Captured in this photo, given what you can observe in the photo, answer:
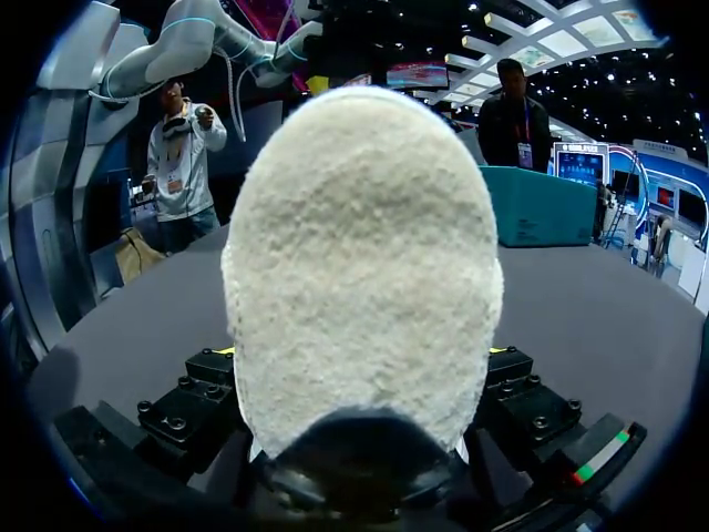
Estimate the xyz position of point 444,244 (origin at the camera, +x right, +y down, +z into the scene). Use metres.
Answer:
(0.018, -0.002, 0.047)

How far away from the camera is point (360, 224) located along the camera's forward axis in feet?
0.15

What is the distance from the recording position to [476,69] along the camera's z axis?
357.7 centimetres

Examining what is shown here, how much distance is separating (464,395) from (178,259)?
0.43 meters

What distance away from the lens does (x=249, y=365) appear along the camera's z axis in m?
0.05

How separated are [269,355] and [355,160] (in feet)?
0.15

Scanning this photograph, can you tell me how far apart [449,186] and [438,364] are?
0.127 feet

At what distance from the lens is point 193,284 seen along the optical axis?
23.7 centimetres

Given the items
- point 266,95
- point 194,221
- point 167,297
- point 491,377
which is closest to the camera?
point 491,377

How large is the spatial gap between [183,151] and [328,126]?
1.52 m

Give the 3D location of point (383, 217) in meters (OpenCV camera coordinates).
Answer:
(0.005, -0.007, 0.045)

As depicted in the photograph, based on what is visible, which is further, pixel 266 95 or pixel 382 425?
pixel 266 95

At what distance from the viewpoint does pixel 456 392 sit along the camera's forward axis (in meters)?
0.05

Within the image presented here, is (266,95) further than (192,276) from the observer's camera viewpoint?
Yes

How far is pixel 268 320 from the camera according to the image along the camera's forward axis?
0.154ft

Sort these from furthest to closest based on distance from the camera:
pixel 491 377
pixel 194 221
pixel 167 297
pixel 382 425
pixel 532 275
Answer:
1. pixel 194 221
2. pixel 532 275
3. pixel 167 297
4. pixel 491 377
5. pixel 382 425

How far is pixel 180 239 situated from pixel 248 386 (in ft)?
4.78

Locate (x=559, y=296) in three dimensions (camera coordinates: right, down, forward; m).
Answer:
(0.227, 0.046, 0.191)

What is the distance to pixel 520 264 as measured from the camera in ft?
0.93

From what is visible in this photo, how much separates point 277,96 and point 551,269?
3017 mm

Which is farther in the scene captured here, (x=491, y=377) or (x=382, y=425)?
(x=491, y=377)

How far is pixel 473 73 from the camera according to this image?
12.501 feet

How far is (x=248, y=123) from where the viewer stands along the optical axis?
2.22 metres
